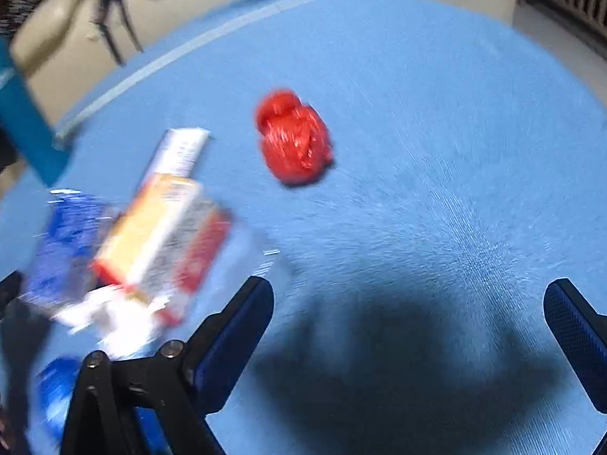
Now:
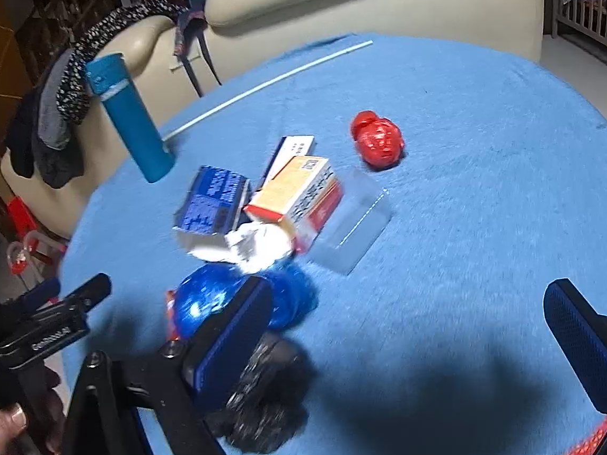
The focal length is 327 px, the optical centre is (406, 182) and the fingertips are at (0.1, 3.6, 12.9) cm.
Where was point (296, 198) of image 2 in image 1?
[150, 256]
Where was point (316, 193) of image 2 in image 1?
[184, 240]
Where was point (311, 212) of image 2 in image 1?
[179, 270]
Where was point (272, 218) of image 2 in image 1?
[124, 285]
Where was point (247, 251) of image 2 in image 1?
[105, 326]
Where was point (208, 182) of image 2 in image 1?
[63, 217]
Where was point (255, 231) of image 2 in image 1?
[106, 303]
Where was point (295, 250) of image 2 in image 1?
[164, 322]
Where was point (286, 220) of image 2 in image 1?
[137, 290]
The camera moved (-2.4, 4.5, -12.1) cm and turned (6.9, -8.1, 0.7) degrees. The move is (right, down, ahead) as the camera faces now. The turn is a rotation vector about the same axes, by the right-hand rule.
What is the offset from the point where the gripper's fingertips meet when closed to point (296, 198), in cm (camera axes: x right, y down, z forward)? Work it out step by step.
In image 1: (150, 256)
Lens distortion: too large to triangulate
Estimated depth ≈ 26.5 cm
Right of the camera ≈ -9.3 cm
Down from the camera ≈ 1.3 cm
Offset = (right, down, depth) - fingertips = (-9.3, 1.3, 26.5) - (0.1, 3.6, 12.9) = (-9.4, -2.3, 13.6) cm
Between the fingers? no
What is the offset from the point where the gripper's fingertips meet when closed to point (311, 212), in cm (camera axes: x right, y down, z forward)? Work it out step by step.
In image 1: (179, 270)
Lens distortion: too large to triangulate
Estimated depth ≈ 28.2 cm
Right of the camera ≈ -8.5 cm
Down from the camera ≈ 2.7 cm
Offset = (right, down, depth) - fingertips = (-8.5, 2.7, 28.2) - (0.1, 3.6, 12.9) = (-8.6, -0.9, 15.3) cm
Between the fingers? no
